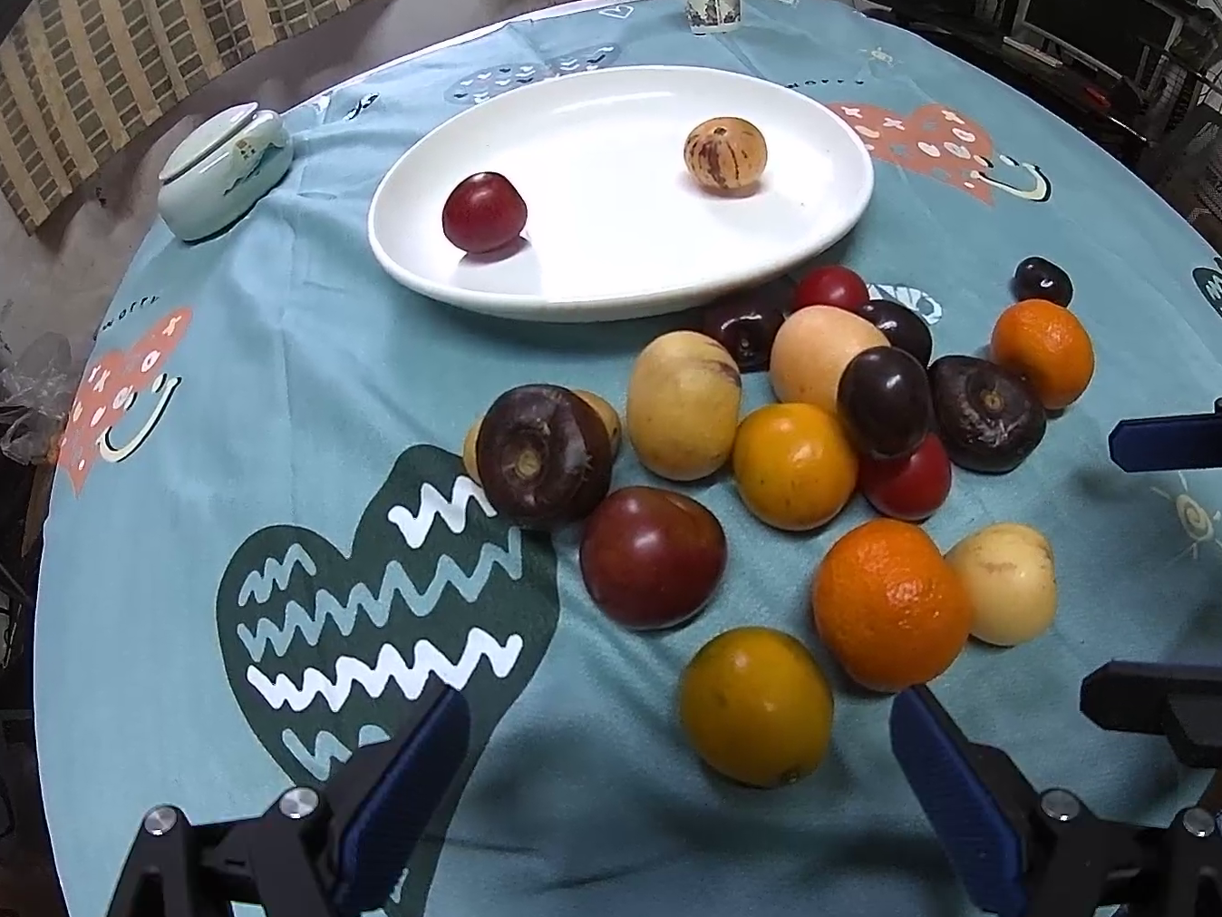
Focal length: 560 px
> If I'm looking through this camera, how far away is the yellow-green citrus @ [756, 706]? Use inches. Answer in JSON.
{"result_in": 4.8}
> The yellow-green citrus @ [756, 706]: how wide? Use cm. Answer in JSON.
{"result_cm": 3.8}
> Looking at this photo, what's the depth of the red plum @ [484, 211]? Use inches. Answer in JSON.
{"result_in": 7.9}
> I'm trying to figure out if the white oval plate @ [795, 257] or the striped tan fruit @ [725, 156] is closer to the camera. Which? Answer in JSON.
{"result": "white oval plate"}
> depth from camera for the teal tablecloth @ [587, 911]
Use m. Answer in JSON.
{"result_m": 0.126}
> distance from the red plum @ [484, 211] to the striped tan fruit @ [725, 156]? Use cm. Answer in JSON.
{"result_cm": 11.4}
